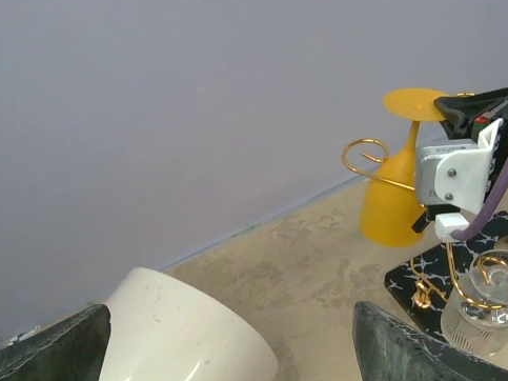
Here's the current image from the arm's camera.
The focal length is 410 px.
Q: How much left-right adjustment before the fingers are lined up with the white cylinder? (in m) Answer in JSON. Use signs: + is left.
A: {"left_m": 0.056}
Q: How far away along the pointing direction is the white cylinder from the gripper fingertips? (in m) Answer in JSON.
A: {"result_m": 0.095}
